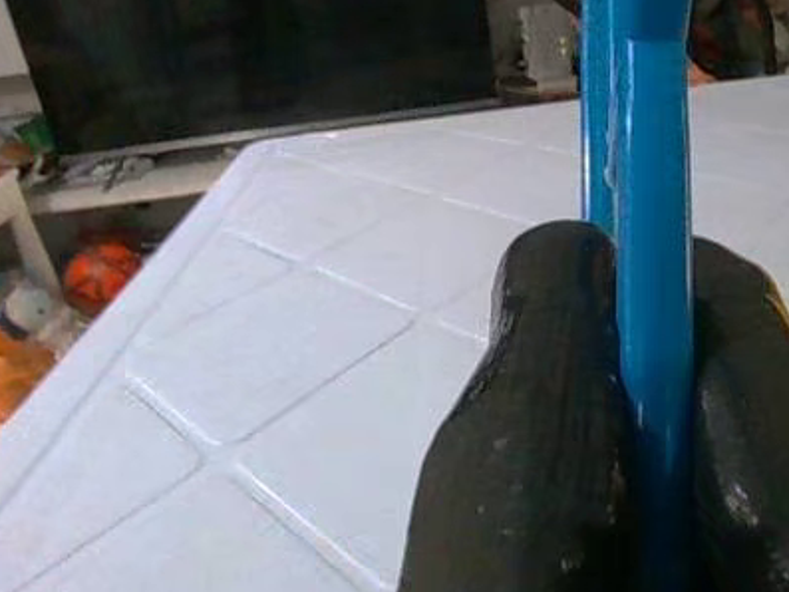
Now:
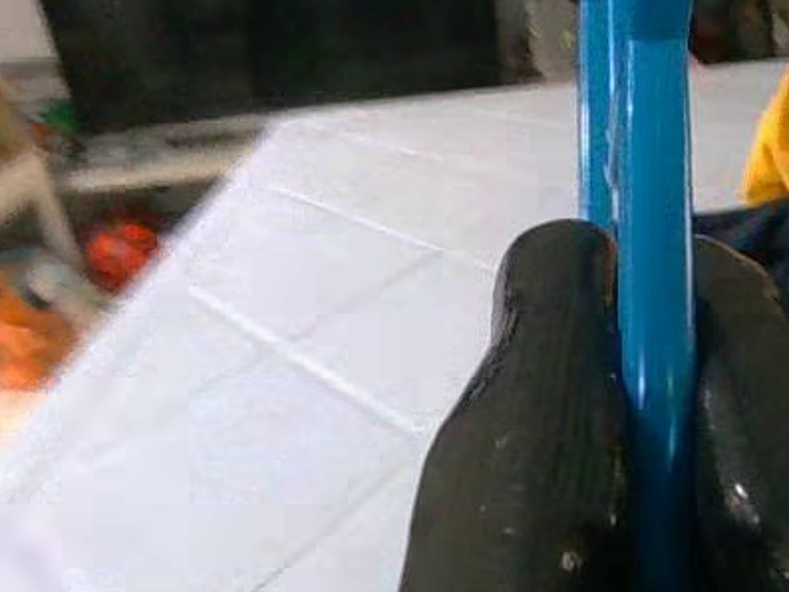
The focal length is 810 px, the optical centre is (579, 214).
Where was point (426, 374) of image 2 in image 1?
hidden
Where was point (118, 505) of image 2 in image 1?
out of view
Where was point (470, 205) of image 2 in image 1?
[460, 251]
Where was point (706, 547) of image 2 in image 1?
on the gripper
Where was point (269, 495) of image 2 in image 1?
out of view
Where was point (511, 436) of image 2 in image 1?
on the gripper
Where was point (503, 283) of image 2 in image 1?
on the gripper
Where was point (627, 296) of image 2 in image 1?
on the gripper
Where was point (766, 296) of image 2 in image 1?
on the gripper
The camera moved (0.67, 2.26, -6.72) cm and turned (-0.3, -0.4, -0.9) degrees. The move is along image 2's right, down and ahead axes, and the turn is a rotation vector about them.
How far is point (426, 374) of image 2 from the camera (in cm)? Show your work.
Match in image 1: hidden, so can't triangulate
Depth by eye ~ 32.5 cm
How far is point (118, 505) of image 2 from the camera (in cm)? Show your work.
Match in image 1: out of view, so can't triangulate
Depth by eye ~ 26.3 cm
